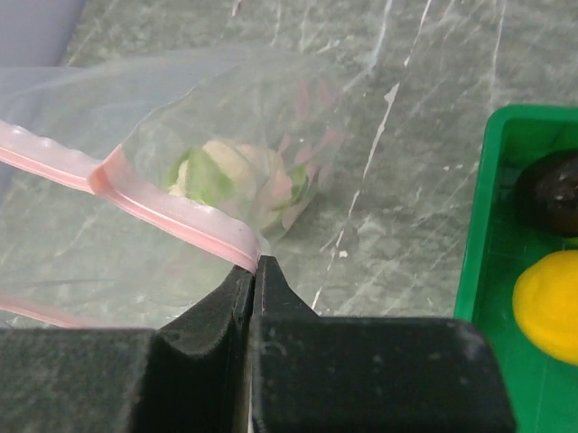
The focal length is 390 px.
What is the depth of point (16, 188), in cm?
57.8
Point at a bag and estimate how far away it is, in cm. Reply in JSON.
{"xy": [69, 230], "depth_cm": 51.8}
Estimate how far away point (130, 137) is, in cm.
50.3
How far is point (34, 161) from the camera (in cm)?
13.7
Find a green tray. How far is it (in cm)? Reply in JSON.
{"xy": [570, 399], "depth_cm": 28.7}
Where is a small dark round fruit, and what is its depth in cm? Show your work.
Location: (573, 187)
Edge pixels: (571, 150), (571, 237)
Size in pixels = 237 - 150 = 87 px
Real size ≈ 6.1 cm
Depth = focal length · real size / size in pixels = 390 · 6.1 / 87 = 27.3 cm
